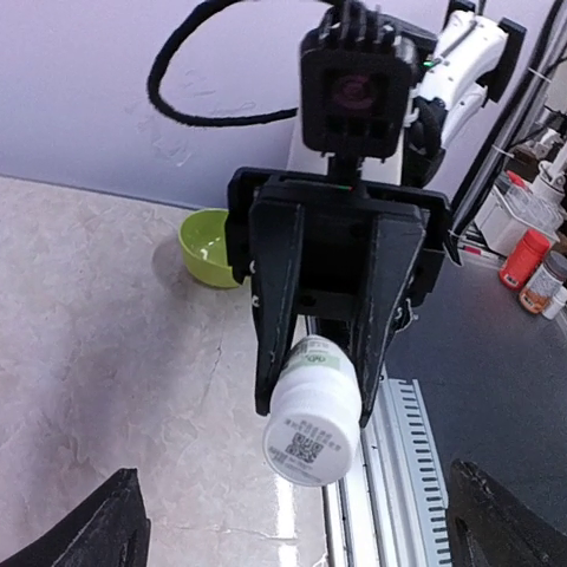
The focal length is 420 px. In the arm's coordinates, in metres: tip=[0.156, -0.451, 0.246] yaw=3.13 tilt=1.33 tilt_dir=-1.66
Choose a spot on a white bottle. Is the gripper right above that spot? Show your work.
White bottle: at (311, 436)
Where the gripper would land: below the image
Offset right in the image ≈ 0.003 m
Offset up in the image ≈ 0.014 m
Image right, in the arm's axes = (cos(yaw), sin(yaw)) = (cos(3.13), sin(3.13)) = (-1.000, 0.012)
Image up, in the arm's axes = (-sin(yaw), cos(yaw)) = (-0.012, -1.000)
Move = offset right · image right + offset up · image up = 0.003 · (-1.000, 0.012) + 0.014 · (-0.012, -1.000) = (-0.003, -0.014) m
New position = tip + move = (0.156, -0.451) + (-0.003, -0.014) = (0.153, -0.465) m
Distance to move = √((-0.003)² + (-0.014)²) = 0.014 m
Lined up (within 0.02 m)? 0.014 < 0.02, so yes
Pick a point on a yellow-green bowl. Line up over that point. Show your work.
Yellow-green bowl: at (201, 230)
Where the gripper would land: below the image
Offset right in the image ≈ -0.055 m
Offset up in the image ≈ 0.389 m
Image right, in the arm's axes = (cos(yaw), sin(yaw)) = (cos(3.13), sin(3.13)) = (-1.000, 0.012)
Image up, in the arm's axes = (-sin(yaw), cos(yaw)) = (-0.012, -1.000)
Move = offset right · image right + offset up · image up = -0.055 · (-1.000, 0.012) + 0.389 · (-0.012, -1.000) = (0.050, -0.390) m
New position = tip + move = (0.156, -0.451) + (0.050, -0.390) = (0.206, -0.841) m
Distance to move = √(0.050² + (-0.390)²) = 0.393 m
Already lined up (within 0.02 m)? 0.393 ≥ 0.02, so no
